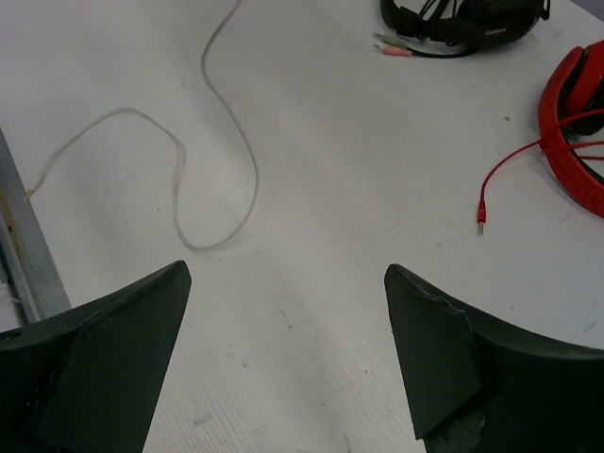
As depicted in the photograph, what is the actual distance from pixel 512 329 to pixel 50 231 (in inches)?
16.13

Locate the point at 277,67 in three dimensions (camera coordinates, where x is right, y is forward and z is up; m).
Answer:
(-0.030, 0.450, 0.201)

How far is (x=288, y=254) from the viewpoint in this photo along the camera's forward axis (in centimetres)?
34.8

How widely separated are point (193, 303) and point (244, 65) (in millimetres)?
296

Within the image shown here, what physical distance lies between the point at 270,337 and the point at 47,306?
21.0 cm

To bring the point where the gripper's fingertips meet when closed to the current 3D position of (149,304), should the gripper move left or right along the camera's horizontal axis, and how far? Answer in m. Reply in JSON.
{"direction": "left", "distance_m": 0.040}

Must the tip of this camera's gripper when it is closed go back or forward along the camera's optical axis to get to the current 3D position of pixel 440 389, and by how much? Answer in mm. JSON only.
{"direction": "back", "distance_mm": 53}

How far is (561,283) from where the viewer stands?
1.084ft

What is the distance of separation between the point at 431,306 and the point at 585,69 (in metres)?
0.374

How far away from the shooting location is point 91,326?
8.4 cm

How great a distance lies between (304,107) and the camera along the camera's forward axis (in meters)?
0.422

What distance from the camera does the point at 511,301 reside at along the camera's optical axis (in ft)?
1.064

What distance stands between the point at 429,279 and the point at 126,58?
0.447 meters

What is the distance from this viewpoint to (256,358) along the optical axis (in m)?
0.309

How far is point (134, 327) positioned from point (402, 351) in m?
0.088

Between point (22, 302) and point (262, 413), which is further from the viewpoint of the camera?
point (22, 302)

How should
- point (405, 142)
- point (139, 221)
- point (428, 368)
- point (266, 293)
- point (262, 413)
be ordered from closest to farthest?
point (428, 368)
point (262, 413)
point (266, 293)
point (139, 221)
point (405, 142)

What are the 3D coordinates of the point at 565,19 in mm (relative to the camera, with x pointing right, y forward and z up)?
(341, 473, 275)

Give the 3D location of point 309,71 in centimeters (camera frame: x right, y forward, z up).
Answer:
(0.8, 44.5, 19.5)

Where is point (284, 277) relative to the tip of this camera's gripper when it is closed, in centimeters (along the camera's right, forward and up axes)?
(-1.0, 18.9, -2.5)

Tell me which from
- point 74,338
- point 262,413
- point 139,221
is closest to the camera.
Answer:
point 74,338

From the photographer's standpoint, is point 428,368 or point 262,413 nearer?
point 428,368

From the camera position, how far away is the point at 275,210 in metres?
0.367

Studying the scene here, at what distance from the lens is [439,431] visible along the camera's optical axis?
9.7cm

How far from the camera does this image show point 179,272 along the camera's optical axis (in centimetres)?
14.1

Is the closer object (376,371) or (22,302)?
(376,371)

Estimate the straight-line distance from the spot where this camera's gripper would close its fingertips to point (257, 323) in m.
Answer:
0.186
